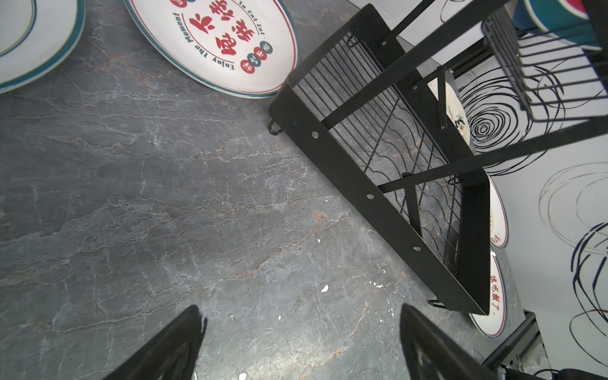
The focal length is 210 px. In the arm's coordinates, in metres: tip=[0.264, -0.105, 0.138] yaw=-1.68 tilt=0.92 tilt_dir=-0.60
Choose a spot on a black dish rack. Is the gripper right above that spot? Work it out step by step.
Black dish rack: at (355, 107)
Where the gripper would land: (227, 289)
Error right in the picture ≈ 0.073 m
Error up in the picture ≈ 0.147 m
Picture right, in the arm's axes = (cos(yaw), sin(yaw)) = (cos(-1.68), sin(-1.68)) = (-0.109, -0.994)
Picture up, in the arm's axes = (-sin(yaw), cos(yaw)) = (0.994, -0.109)
Move = error right × picture right + error up × picture up = 0.073 × (-0.109, -0.994) + 0.147 × (0.994, -0.109) = (0.138, -0.089) m
Target = tip + move = (0.264, -0.105) + (0.138, -0.089) = (0.402, -0.194) m
Distance to move = √(0.138² + (-0.089)²) = 0.164 m
Lined up (within 0.02 m)? 0.164 ≥ 0.02, so no
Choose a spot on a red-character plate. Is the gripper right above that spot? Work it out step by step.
Red-character plate: at (229, 41)
Where the gripper would land: (227, 289)
Error right in the picture ≈ -0.025 m
Error up in the picture ≈ 0.269 m
Picture right, in the arm's axes = (cos(yaw), sin(yaw)) = (cos(-1.68), sin(-1.68)) = (-0.109, -0.994)
Picture up, in the arm's axes = (-sin(yaw), cos(yaw)) = (0.994, -0.109)
Move = error right × picture right + error up × picture up = -0.025 × (-0.109, -0.994) + 0.269 × (0.994, -0.109) = (0.270, -0.004) m
Target = tip + move = (0.264, -0.105) + (0.270, -0.004) = (0.534, -0.109) m
Distance to move = √(0.270² + (-0.004)²) = 0.270 m
Lined up (within 0.02 m)? 0.270 ≥ 0.02, so no
